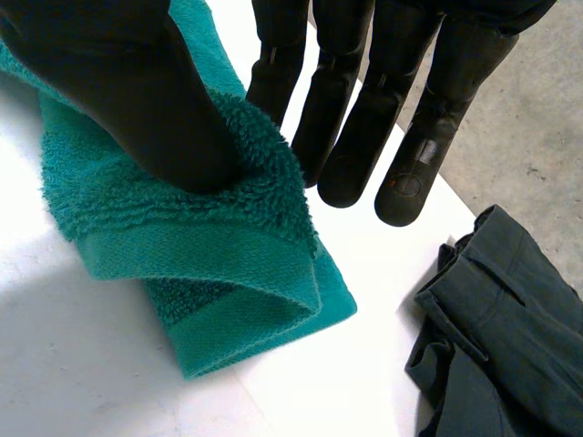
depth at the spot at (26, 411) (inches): 4.4
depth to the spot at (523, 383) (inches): 8.6
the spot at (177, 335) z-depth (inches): 5.6
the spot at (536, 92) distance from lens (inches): 20.1
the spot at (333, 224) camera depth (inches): 11.4
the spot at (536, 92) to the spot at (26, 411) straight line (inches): 25.1
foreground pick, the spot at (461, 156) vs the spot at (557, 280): spot at (557, 280)
